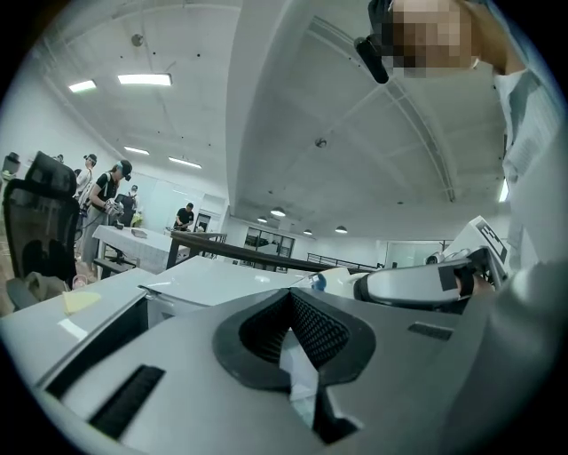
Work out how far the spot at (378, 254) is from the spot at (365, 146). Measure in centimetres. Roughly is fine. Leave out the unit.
535
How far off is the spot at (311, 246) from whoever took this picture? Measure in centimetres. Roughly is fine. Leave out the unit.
718
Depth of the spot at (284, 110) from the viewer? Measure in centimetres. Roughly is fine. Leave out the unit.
198
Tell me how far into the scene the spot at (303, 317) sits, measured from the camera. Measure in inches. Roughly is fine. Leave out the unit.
3
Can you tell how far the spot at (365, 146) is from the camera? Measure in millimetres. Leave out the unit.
2244
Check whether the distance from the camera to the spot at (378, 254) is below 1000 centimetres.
Yes
